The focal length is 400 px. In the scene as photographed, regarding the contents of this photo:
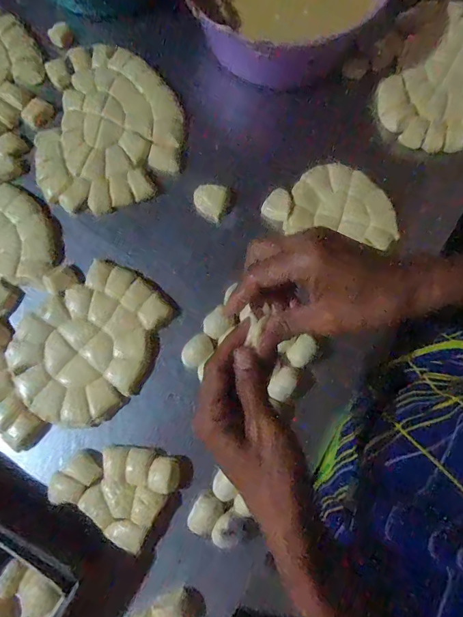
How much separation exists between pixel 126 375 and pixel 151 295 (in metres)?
0.11

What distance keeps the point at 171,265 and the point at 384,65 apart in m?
0.42

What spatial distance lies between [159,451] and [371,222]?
1.297ft

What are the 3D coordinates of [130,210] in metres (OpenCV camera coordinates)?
(-0.140, -0.136, 0.551)

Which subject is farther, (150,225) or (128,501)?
(150,225)

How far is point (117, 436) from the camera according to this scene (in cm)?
48.1

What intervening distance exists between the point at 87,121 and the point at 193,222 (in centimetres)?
21.1

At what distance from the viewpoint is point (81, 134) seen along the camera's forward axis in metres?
0.56

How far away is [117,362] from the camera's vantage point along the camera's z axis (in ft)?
1.63

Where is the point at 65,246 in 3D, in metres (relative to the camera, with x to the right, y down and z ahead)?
(-0.224, -0.084, 0.538)

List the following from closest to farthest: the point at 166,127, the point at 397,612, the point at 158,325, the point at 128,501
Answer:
the point at 397,612
the point at 128,501
the point at 158,325
the point at 166,127

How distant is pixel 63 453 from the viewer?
0.47 metres

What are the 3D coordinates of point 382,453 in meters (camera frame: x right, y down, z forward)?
(0.136, 0.131, 0.359)

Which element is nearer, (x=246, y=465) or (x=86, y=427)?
(x=246, y=465)

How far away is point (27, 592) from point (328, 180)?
24.22 inches

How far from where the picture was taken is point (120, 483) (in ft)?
1.50

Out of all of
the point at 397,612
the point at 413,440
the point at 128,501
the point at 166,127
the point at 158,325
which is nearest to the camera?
the point at 397,612

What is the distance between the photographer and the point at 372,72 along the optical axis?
1.869 ft

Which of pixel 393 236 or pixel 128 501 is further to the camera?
pixel 393 236

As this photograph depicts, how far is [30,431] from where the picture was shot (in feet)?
1.57

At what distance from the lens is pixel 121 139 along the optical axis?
22.24 inches

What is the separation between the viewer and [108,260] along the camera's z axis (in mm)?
533

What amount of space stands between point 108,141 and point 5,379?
0.35 m
